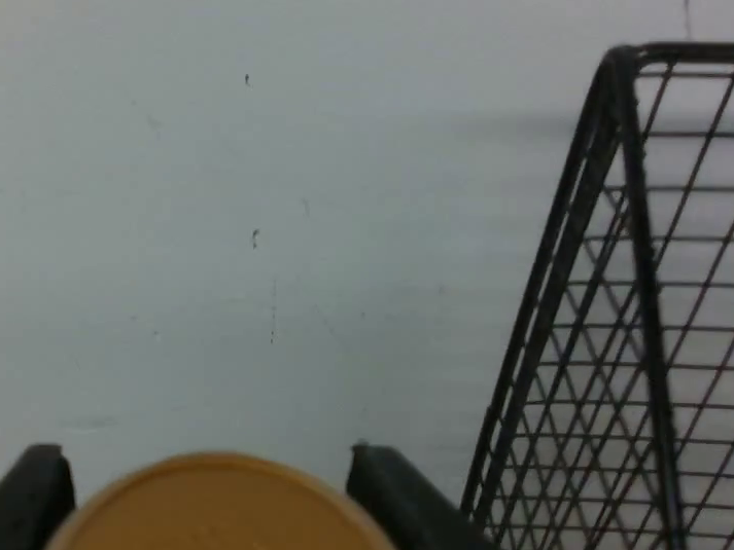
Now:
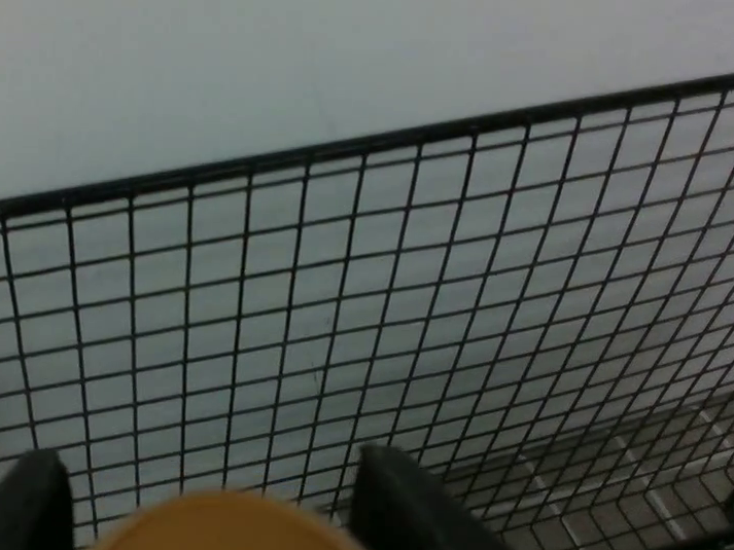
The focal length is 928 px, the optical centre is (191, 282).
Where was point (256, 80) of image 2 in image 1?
out of view
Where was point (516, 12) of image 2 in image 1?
out of view
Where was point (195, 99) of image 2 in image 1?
out of view
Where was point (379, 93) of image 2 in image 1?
out of view
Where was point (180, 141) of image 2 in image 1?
out of view
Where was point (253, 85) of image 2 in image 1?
out of view
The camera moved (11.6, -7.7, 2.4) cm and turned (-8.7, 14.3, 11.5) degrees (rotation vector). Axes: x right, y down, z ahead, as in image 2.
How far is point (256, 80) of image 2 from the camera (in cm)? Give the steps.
Same point in image 1: out of view, so can't triangulate
Depth ≈ 24.3 cm
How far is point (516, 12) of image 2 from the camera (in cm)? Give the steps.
Same point in image 1: out of view, so can't triangulate
Depth ≈ 25.4 cm
